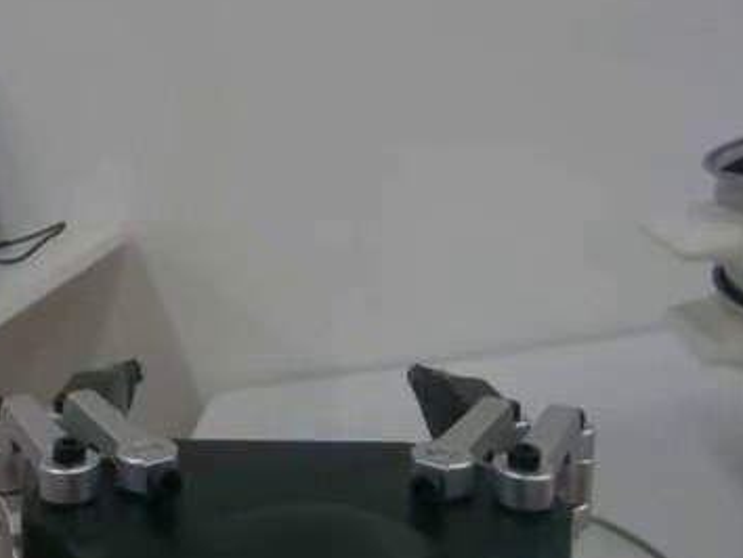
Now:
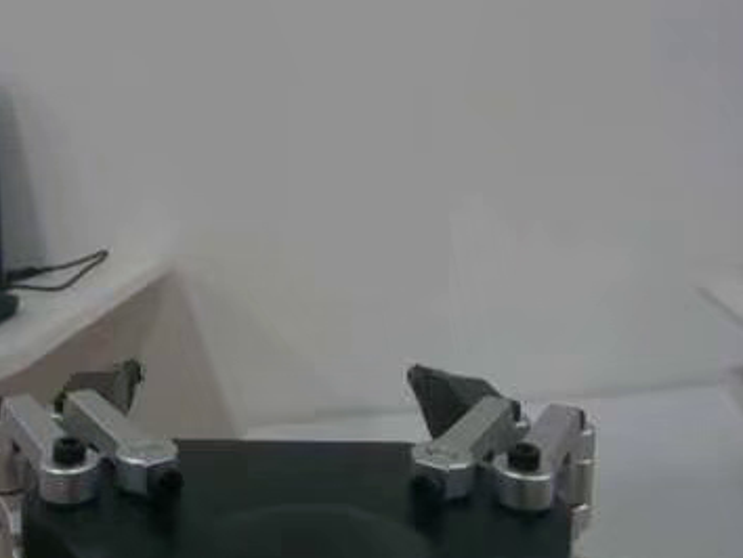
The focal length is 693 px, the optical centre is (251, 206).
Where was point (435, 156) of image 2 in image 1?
[390, 115]
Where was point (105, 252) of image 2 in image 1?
[63, 224]
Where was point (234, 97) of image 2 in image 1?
[187, 62]
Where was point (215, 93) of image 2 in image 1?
[168, 58]
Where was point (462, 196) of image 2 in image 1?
[418, 154]
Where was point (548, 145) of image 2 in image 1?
[500, 101]
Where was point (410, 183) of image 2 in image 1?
[366, 143]
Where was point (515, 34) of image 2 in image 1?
out of view
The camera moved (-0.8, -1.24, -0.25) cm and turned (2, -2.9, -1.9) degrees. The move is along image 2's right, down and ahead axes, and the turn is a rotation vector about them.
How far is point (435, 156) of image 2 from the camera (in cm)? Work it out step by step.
Match in image 1: (390, 115)
Lens distortion: small
Corrected for the turn = (390, 115) rotated by (-2, 2.9, 1.9) degrees = (429, 144)
Disparity in y = 144 − 156 = -12 px
Pixels from centre = 144 − 206 = -62 px
Depth = (focal length × move down − pixels from centre × move ahead) ÷ disparity = (693 × (-1.24) − (-62) × (-0.25)) ÷ (-12) = (-859.32 − 15.5) ÷ (-12) = -874.82 ÷ (-12) = 72.9 cm
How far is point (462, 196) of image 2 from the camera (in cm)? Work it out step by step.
Match in image 1: (418, 154)
Lens distortion: small
Corrected for the turn = (418, 154) rotated by (-2, 2.9, 1.9) degrees = (457, 184)
Disparity in y = 184 − 196 = -12 px
Pixels from centre = 184 − 206 = -22 px
Depth = (focal length × move down − pixels from centre × move ahead) ÷ disparity = (693 × (-1.24) − (-22) × (-0.25)) ÷ (-12) = (-859.32 − 5.5) ÷ (-12) = -864.82 ÷ (-12) = 72.1 cm
